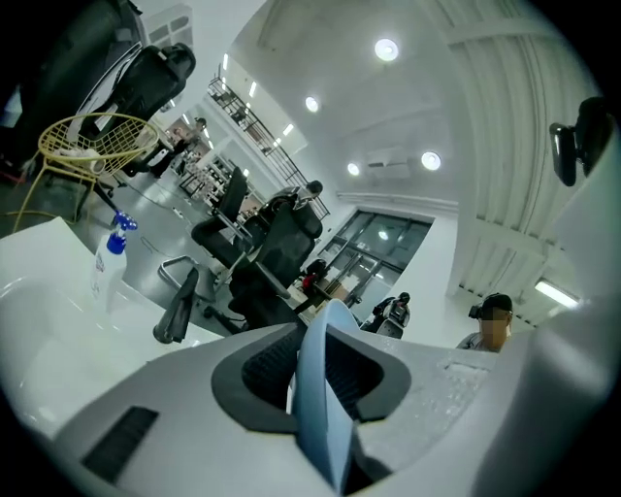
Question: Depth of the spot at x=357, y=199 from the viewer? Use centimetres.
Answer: 628.4

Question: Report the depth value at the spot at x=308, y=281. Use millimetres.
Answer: 4957

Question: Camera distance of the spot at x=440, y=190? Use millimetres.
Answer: 3691

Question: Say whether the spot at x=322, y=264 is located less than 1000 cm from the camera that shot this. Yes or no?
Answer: Yes

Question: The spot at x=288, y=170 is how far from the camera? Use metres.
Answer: 5.814

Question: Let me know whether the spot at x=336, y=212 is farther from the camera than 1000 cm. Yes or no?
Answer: No

